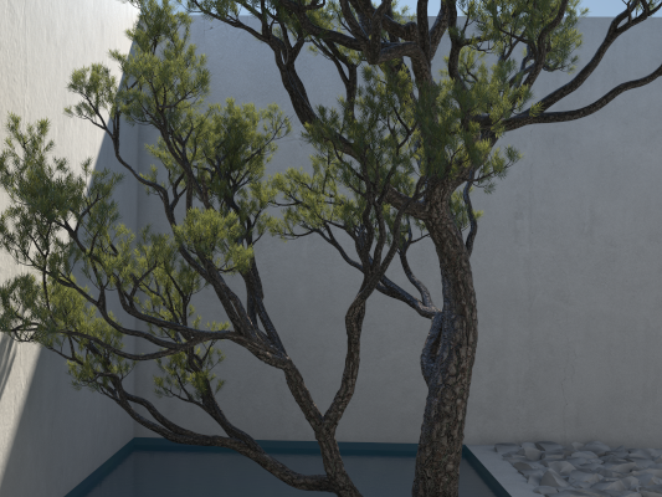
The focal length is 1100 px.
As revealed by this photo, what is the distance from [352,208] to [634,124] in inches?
155

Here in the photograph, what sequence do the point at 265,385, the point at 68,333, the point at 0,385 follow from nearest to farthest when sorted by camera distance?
the point at 68,333 < the point at 0,385 < the point at 265,385

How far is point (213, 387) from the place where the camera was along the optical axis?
23.3ft

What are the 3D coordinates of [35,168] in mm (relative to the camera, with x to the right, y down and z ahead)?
(-858, -233, 3152)

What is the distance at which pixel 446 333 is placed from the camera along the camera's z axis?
13.8 feet

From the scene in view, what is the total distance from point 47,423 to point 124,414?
6.43 feet

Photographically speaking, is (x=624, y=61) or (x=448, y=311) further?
(x=624, y=61)

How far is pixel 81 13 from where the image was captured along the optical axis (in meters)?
5.39

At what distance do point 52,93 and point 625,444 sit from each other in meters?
4.32

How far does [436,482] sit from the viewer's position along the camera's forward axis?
409cm

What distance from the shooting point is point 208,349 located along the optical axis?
14.8ft

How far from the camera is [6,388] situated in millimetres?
4128

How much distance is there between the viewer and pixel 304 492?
18.4 feet

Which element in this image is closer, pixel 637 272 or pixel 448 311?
pixel 448 311

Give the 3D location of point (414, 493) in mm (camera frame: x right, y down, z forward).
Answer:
(314, 931, 4163)

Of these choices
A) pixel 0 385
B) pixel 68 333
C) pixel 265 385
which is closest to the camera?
pixel 68 333

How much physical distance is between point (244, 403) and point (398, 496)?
180 centimetres

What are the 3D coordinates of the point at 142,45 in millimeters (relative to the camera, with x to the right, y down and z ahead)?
(-718, -770, 4166)

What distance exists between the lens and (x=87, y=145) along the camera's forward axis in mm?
5558

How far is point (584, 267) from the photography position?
23.4 ft

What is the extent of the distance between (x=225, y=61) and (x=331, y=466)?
372 cm

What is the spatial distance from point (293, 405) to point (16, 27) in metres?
3.55
